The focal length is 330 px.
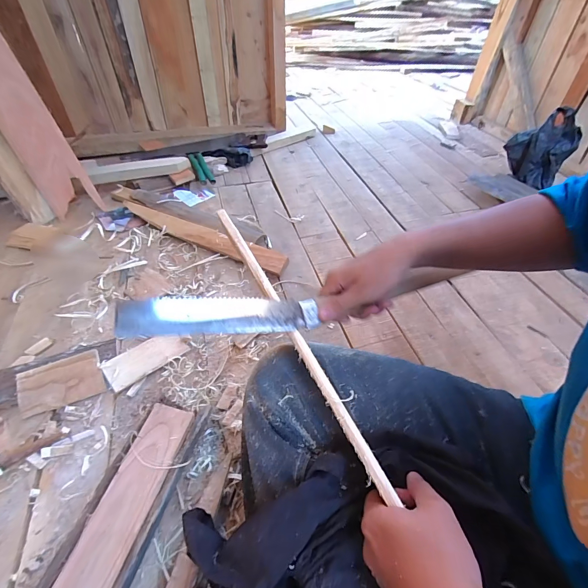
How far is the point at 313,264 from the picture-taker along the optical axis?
2.628 ft

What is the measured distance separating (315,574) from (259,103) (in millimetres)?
1466

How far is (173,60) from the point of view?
1162mm

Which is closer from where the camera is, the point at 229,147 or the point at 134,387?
the point at 134,387

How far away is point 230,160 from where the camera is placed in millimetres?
1165

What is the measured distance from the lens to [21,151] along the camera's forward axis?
844 mm

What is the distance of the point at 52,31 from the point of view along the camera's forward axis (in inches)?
42.05

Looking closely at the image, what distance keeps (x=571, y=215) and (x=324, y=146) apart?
1118mm

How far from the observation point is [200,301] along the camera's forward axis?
328mm

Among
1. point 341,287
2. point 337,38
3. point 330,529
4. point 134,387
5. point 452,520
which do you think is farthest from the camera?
point 337,38

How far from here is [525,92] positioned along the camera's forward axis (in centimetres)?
125.0

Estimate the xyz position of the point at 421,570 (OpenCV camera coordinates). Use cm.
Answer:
(8.5, 18.4, 21.7)

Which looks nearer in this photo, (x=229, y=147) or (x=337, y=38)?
(x=229, y=147)

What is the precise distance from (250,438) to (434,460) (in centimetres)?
18.7

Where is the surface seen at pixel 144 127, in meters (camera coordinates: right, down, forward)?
(-0.577, -0.644, 1.256)

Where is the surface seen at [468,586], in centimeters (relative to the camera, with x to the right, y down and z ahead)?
(11.0, 18.4, 20.5)

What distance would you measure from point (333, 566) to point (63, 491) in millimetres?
403

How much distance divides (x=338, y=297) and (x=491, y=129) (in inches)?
57.35

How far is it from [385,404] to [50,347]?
2.046ft

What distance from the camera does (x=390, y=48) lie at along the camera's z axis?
230.0cm

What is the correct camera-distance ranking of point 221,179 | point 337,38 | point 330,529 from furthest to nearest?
point 337,38 → point 221,179 → point 330,529

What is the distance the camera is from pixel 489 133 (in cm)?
136.8

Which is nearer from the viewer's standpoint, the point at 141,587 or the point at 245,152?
the point at 141,587
